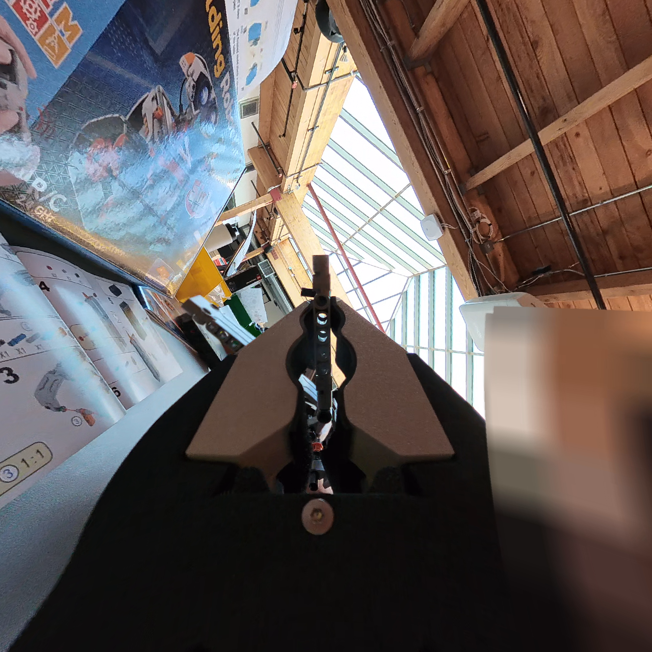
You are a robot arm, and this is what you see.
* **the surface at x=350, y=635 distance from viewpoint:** 38 mm.
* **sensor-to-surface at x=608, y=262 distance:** 2180 mm.
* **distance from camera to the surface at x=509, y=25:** 2004 mm.
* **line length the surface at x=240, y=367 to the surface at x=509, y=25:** 3232 mm.
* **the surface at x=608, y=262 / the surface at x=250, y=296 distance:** 2793 mm.
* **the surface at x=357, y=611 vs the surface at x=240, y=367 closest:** The surface at x=357, y=611.
